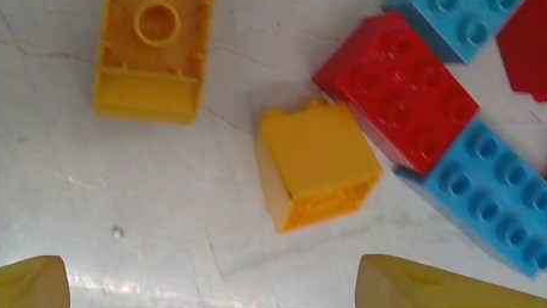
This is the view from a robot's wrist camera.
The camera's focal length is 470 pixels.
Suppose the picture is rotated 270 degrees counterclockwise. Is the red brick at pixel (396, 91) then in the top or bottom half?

Bottom.

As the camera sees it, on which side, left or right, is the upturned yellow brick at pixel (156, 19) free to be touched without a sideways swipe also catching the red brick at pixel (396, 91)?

Left.

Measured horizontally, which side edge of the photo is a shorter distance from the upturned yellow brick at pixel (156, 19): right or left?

Left.

